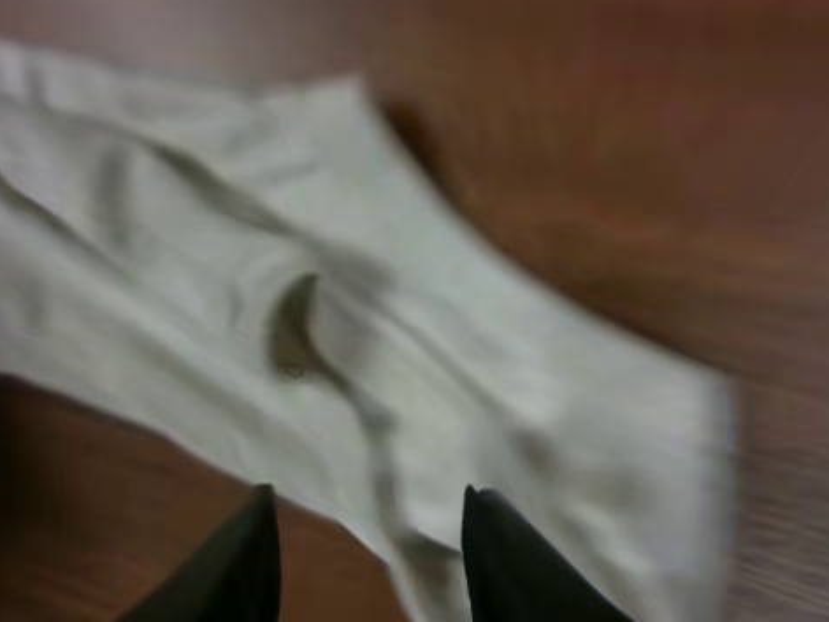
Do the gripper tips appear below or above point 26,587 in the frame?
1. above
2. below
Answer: 1.
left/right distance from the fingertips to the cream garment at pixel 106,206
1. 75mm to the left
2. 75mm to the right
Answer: 1.
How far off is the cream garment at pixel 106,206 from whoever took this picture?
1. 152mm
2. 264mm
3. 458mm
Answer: 1.
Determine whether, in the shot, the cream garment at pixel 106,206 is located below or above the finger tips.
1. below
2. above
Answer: 2.
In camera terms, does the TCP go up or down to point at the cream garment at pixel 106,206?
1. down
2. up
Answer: 2.
